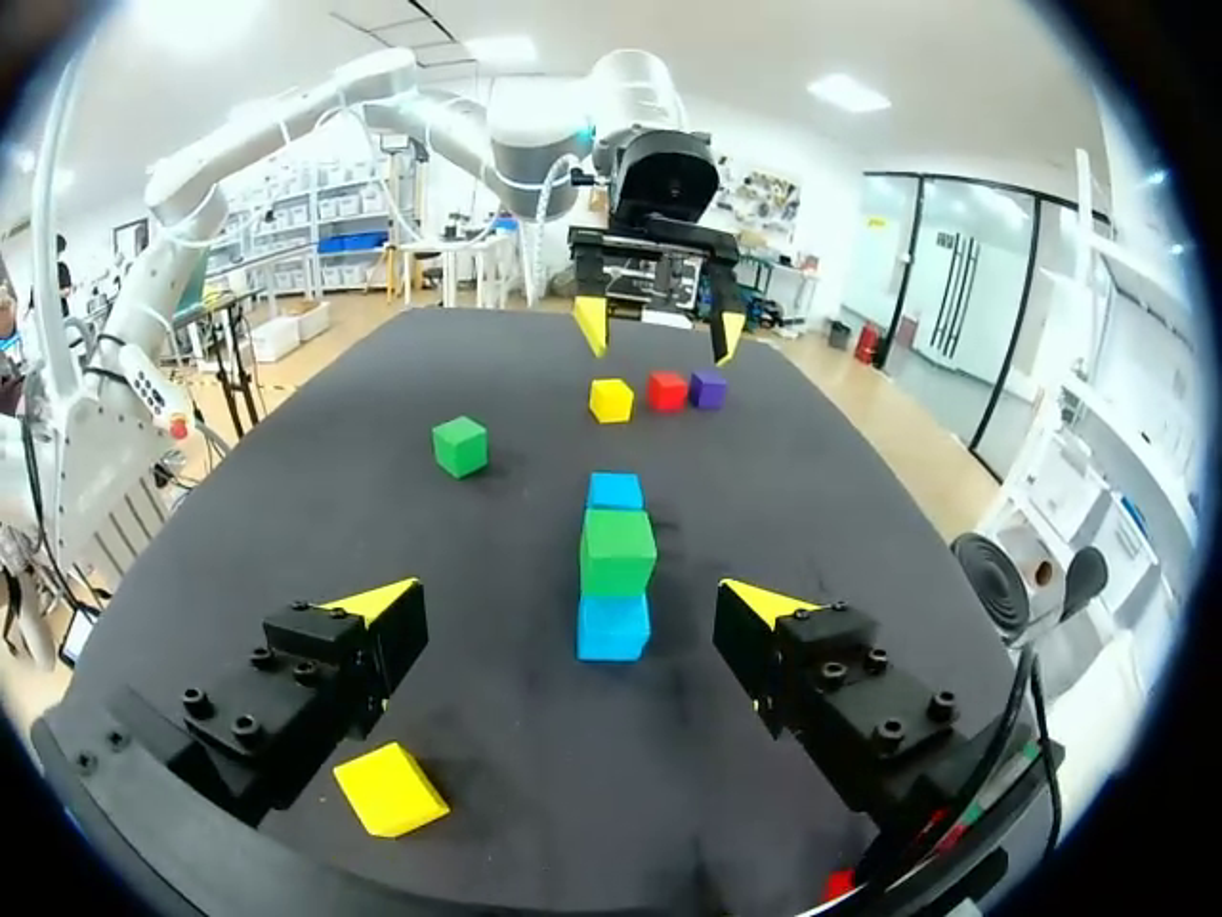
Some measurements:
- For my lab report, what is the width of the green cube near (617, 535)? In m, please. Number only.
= 0.032
